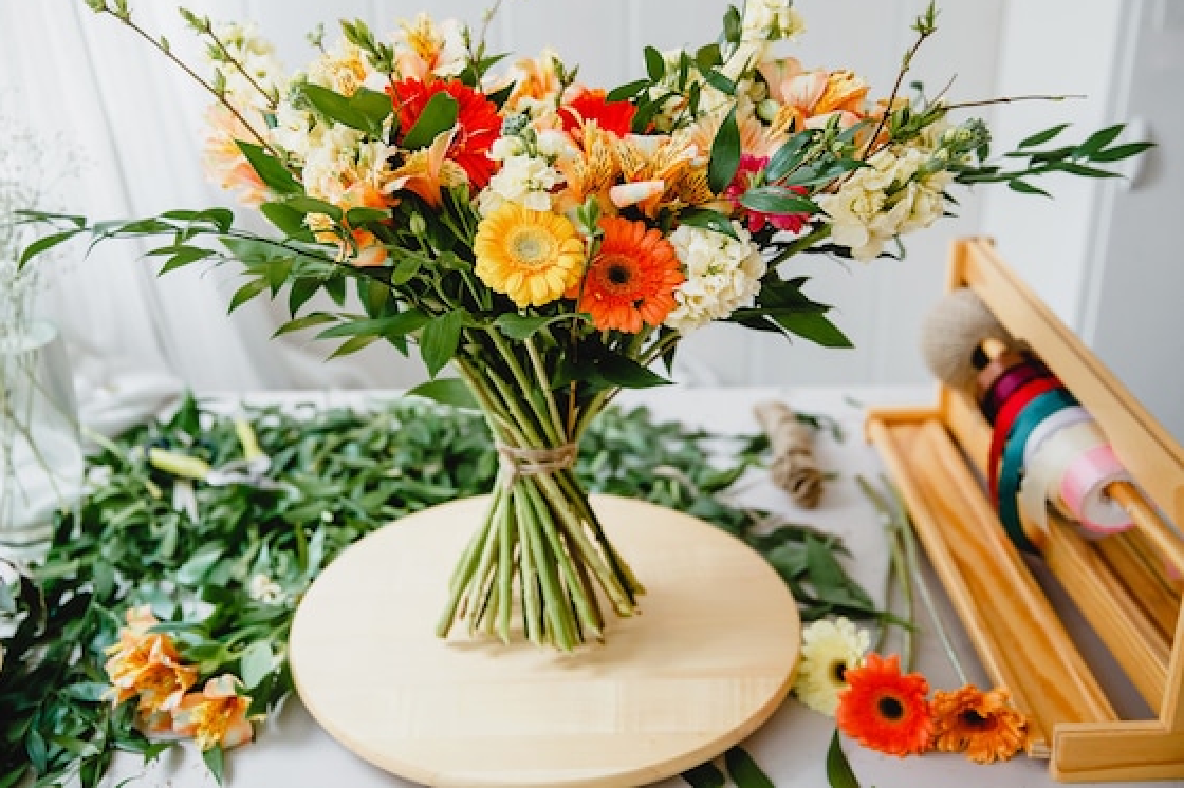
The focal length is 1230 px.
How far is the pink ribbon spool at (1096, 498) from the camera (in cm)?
97.8
